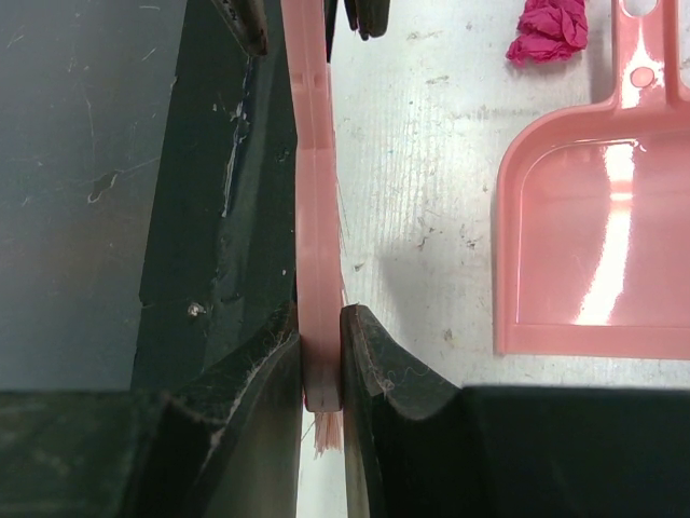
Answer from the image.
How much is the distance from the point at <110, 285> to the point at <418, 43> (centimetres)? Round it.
About 30 cm
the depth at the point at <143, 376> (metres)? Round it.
About 0.35 m
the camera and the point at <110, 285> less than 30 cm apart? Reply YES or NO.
NO
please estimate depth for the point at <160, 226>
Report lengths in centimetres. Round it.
About 36 cm
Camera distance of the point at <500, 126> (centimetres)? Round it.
About 28 cm
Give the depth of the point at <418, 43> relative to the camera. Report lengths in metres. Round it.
About 0.31 m
